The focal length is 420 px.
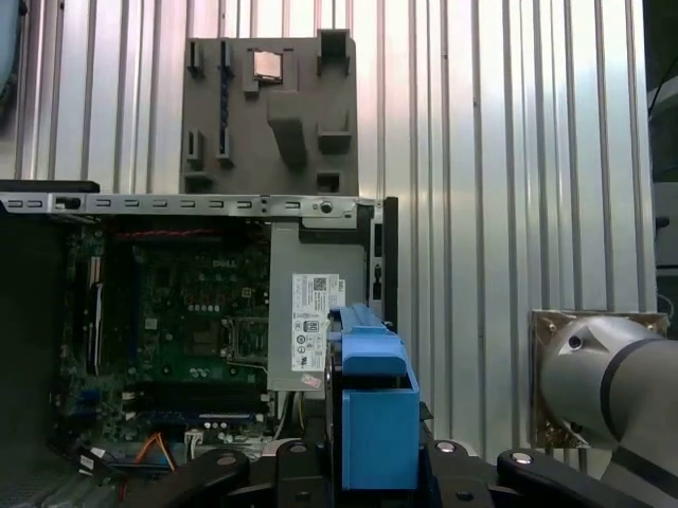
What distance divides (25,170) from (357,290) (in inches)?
17.53

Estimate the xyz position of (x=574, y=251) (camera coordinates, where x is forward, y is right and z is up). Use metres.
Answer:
(0.512, 0.292, 0.009)

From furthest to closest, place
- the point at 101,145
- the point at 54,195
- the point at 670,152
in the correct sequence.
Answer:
the point at 670,152
the point at 101,145
the point at 54,195

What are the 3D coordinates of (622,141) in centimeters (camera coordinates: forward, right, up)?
(52.4, 36.0, 14.8)

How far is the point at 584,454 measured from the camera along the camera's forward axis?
1.622 feet

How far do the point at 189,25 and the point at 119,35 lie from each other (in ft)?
0.287

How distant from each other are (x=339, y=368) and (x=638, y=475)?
0.341m

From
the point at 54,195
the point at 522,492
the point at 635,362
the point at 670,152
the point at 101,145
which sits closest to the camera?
the point at 522,492

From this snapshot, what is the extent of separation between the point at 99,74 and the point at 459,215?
476 mm

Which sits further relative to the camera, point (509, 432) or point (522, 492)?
point (509, 432)

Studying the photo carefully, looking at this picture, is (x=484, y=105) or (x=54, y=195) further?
(x=484, y=105)

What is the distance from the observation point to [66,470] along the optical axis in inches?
16.91

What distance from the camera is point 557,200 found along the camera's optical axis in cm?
51.6

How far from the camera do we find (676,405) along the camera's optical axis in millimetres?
319

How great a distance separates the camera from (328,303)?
1.115ft

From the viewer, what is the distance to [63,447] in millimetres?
417

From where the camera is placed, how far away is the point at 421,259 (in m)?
0.505

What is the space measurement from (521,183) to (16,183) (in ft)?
1.727

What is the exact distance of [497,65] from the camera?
1.727 feet

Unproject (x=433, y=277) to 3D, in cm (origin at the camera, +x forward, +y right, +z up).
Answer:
(50.5, 11.7, -2.3)

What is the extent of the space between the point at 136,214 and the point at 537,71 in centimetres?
50.1

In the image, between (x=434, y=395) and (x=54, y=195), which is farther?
(x=434, y=395)

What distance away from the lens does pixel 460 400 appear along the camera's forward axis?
495 mm
